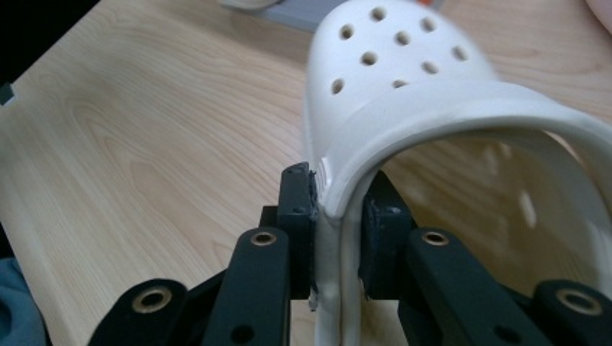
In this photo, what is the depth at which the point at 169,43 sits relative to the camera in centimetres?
35.0

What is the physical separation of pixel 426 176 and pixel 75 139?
34.5 cm

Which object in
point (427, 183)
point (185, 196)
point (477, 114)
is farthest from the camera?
point (185, 196)

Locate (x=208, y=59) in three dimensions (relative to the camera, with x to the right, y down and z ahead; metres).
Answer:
(-0.097, -0.113, 0.313)

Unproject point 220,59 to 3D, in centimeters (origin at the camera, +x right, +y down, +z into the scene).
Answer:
(-8.3, -11.0, 30.6)

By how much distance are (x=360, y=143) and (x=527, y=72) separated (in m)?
0.181

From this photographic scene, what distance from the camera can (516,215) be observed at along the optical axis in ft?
0.533

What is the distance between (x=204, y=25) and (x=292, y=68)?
0.146 metres

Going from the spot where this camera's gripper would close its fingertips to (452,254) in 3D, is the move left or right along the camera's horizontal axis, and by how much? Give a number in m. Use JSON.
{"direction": "right", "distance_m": 0.022}

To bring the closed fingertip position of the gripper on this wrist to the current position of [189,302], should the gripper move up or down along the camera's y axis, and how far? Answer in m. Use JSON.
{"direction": "down", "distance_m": 0.018}

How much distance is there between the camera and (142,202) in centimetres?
25.5

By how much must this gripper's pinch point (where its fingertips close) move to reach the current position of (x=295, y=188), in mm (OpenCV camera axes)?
(-12, -2, -21)

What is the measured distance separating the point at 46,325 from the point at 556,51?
40.2cm

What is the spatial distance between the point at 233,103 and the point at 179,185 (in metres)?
0.083

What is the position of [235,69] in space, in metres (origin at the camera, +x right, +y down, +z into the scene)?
(-0.064, -0.095, 0.291)

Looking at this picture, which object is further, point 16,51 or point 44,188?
point 16,51

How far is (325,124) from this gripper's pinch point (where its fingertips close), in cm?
2.7

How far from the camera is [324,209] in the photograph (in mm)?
84

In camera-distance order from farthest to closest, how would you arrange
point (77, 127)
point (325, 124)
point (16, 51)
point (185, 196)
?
point (16, 51), point (77, 127), point (185, 196), point (325, 124)

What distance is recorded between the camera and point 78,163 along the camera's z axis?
30.7 centimetres

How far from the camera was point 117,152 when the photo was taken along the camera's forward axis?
29.4cm

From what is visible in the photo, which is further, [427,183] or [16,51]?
[16,51]

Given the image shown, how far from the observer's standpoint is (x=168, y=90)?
0.312 metres

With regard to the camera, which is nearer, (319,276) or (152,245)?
(319,276)

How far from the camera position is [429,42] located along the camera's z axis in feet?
0.442

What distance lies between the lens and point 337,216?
0.082 meters

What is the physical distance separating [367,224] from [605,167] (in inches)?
2.49
